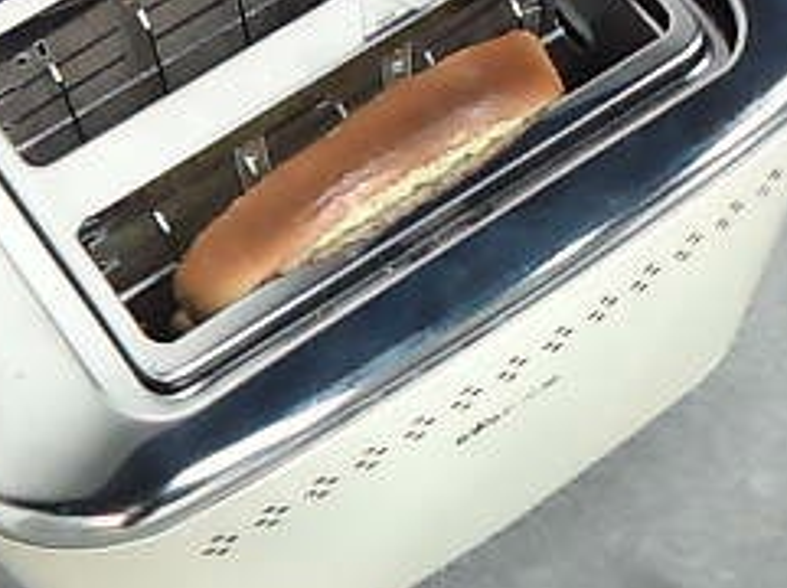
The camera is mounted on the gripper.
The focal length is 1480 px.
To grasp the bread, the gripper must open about 2.5 centimetres.
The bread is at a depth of 32.5 centimetres.
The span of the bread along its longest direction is 9.8 centimetres.
